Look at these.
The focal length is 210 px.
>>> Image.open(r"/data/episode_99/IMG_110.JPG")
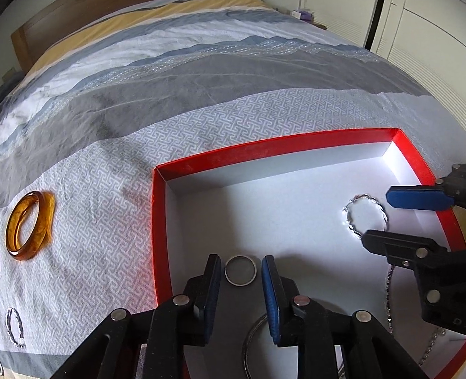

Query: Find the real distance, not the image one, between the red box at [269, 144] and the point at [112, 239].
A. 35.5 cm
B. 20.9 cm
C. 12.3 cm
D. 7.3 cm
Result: C.
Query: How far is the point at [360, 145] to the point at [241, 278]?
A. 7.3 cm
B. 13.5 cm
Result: B.
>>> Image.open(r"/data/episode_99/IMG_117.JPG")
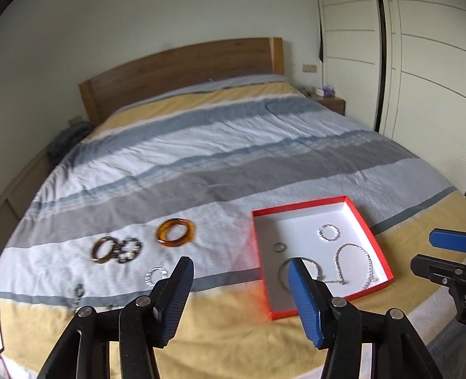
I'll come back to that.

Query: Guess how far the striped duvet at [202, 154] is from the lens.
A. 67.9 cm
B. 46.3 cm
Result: A.
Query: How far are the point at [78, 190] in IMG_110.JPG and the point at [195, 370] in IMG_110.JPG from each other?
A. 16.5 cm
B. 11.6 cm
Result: A.
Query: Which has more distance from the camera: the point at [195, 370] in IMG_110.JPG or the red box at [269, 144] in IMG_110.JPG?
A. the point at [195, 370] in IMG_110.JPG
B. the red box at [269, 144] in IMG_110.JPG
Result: B.
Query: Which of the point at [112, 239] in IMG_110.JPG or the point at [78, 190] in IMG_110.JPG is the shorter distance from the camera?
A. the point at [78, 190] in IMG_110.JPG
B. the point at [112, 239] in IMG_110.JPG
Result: B.
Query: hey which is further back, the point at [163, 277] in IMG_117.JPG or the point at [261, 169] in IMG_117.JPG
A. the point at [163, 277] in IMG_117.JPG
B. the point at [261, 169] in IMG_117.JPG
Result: B.
